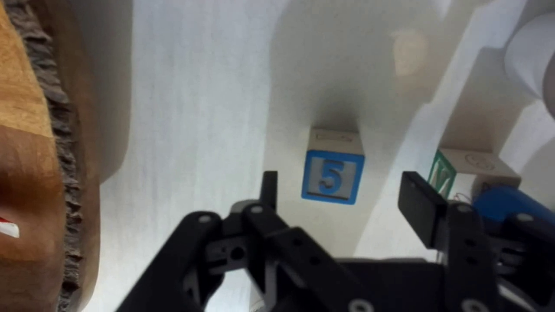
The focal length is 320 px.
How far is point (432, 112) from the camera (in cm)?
17.1
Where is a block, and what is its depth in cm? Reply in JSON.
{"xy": [334, 163], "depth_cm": 15.8}
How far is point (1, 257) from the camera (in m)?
0.23
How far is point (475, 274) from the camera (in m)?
0.08
